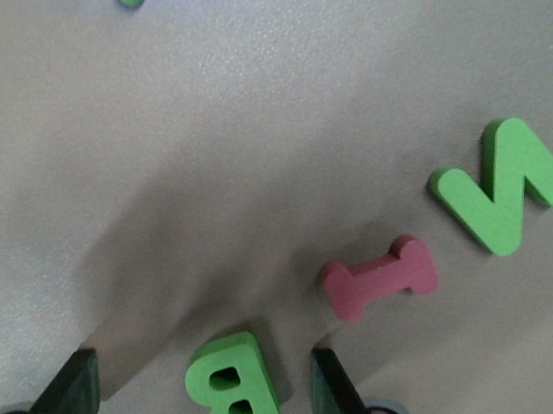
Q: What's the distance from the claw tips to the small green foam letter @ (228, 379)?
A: It's 2.0 centimeters.
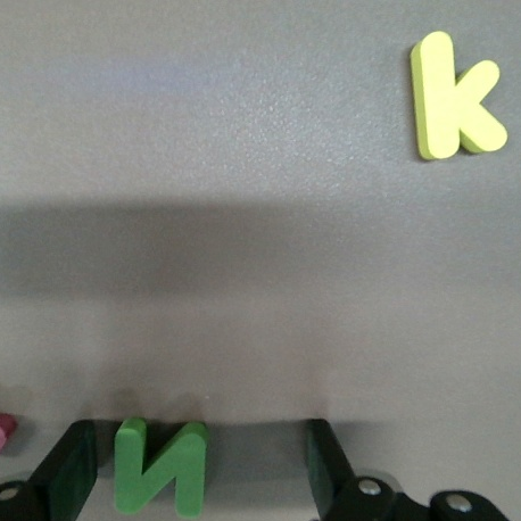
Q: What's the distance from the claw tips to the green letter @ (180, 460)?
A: It's 2.5 centimeters.
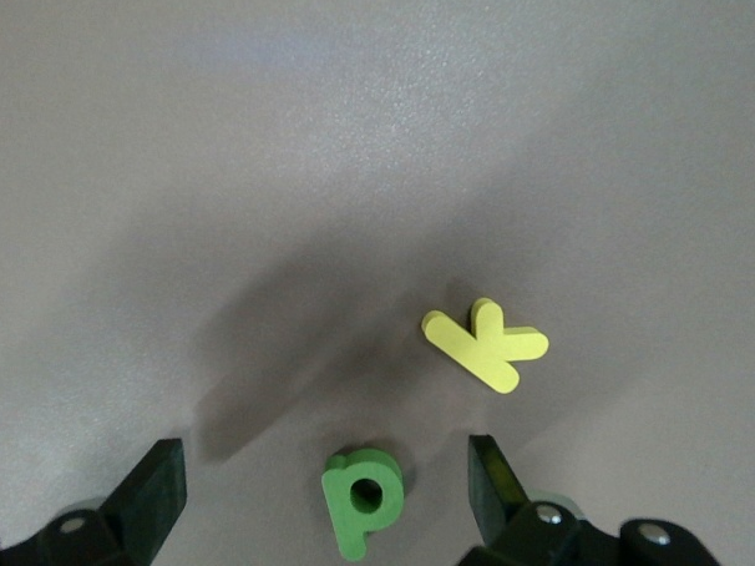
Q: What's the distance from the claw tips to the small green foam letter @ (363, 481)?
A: It's 1.7 centimeters.
